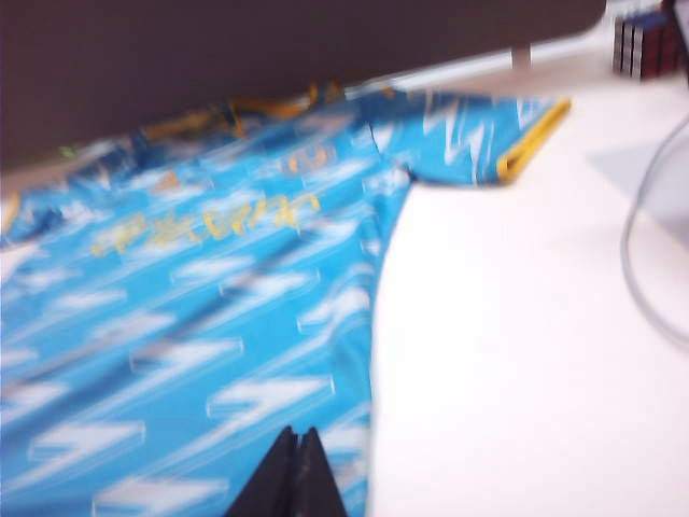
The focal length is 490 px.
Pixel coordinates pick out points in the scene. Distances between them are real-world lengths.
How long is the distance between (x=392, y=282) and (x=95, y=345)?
26.4 cm

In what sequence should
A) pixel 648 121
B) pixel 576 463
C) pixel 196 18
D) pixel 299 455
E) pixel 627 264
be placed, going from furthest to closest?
pixel 196 18 → pixel 648 121 → pixel 627 264 → pixel 576 463 → pixel 299 455

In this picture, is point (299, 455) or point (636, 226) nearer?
point (299, 455)

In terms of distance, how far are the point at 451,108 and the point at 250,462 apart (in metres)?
0.487

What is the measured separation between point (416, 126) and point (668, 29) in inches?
11.28

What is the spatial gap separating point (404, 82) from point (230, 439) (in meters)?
0.554

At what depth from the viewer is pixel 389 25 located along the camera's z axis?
24.53 inches

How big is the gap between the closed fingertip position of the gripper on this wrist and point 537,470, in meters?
0.210

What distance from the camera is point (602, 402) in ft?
0.916

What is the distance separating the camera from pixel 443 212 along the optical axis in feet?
1.502

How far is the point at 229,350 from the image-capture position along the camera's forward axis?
382 millimetres

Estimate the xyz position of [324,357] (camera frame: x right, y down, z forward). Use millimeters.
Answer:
(-19, 72, 349)

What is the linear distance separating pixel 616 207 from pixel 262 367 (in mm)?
311

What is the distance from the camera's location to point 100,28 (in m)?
0.646

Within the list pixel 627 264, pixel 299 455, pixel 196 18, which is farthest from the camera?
pixel 196 18

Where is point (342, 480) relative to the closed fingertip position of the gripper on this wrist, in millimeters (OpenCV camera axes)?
(5, 88, 179)

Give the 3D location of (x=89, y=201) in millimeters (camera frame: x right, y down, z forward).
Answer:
(-358, -75, 675)

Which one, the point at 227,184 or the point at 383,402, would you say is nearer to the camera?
the point at 383,402

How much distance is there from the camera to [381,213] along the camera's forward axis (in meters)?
0.472

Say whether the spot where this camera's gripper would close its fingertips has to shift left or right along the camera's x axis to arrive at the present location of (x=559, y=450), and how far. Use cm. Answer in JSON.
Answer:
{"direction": "right", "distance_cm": 12.1}

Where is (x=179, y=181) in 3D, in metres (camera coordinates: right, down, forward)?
(-0.228, -0.100, 0.653)

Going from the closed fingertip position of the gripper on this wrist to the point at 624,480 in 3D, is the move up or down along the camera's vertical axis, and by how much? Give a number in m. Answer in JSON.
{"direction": "down", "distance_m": 0.074}

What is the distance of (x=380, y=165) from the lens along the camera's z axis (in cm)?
54.8

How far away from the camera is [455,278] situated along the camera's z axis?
38.5 centimetres

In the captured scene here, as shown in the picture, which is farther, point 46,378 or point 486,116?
point 486,116

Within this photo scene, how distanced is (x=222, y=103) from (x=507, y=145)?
422mm

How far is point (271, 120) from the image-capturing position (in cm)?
71.5
